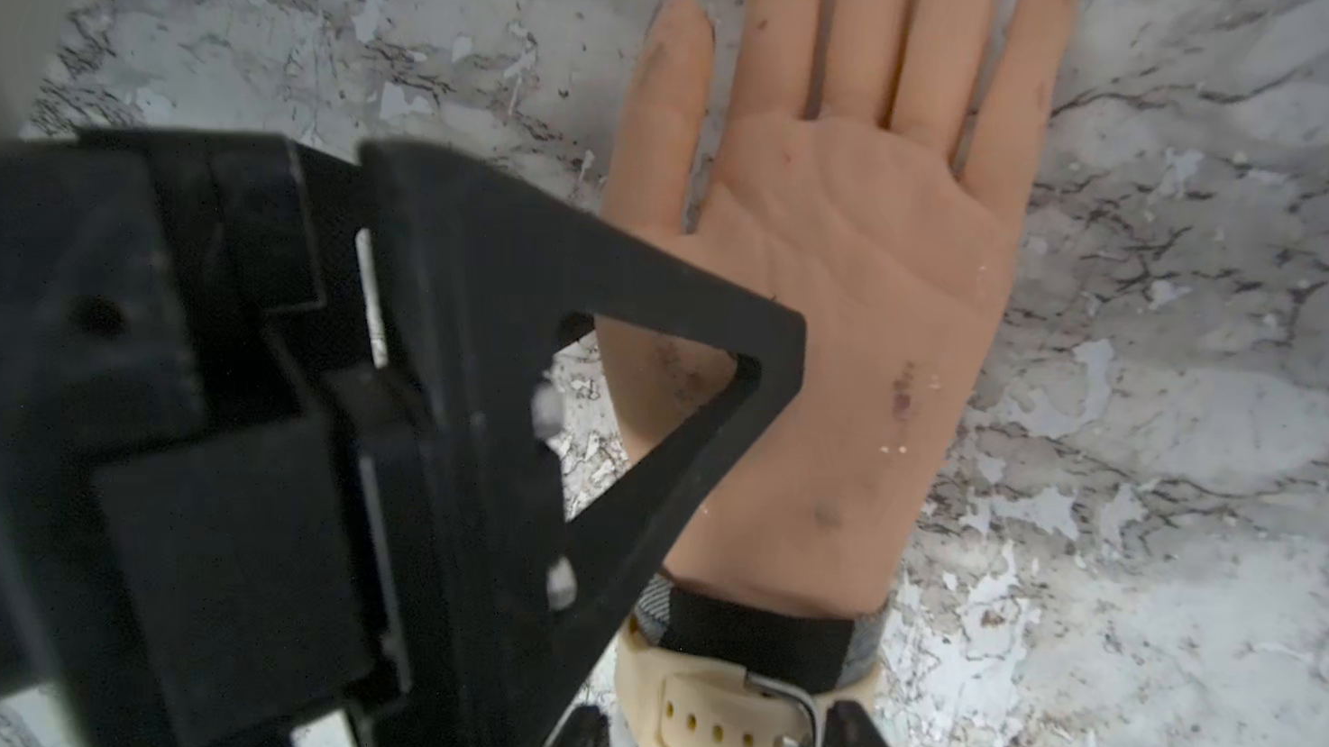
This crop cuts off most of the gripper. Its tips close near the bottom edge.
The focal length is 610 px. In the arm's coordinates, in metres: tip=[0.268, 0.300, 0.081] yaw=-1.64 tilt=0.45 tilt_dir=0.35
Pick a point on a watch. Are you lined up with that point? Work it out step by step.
Watch: at (672, 710)
Going straight down, the gripper lands at: (752, 581)
Error right in the picture ≈ -0.010 m
Error up in the picture ≈ -0.007 m
Picture right, in the arm's axes = (cos(yaw), sin(yaw)) = (cos(-1.64), sin(-1.64)) = (-0.069, -0.998)
Picture up, in the arm's axes = (-sin(yaw), cos(yaw)) = (0.998, -0.069)
Move = error right × picture right + error up × picture up = -0.010 × (-0.069, -0.998) + (-0.007) × (0.998, -0.069) = (-0.006, 0.010) m
Goal = tip + move = (0.268, 0.300) + (-0.006, 0.010) = (0.262, 0.310) m
Length of the move = √((-0.006)² + 0.010²) = 0.012 m
Lined up (within 0.02 m)? 0.012 < 0.02, so yes
